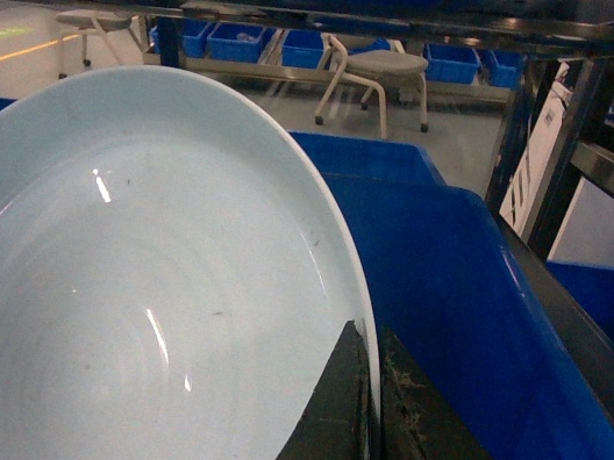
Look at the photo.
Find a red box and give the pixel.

Not in this picture.

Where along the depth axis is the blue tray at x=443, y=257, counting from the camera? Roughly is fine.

21 in.

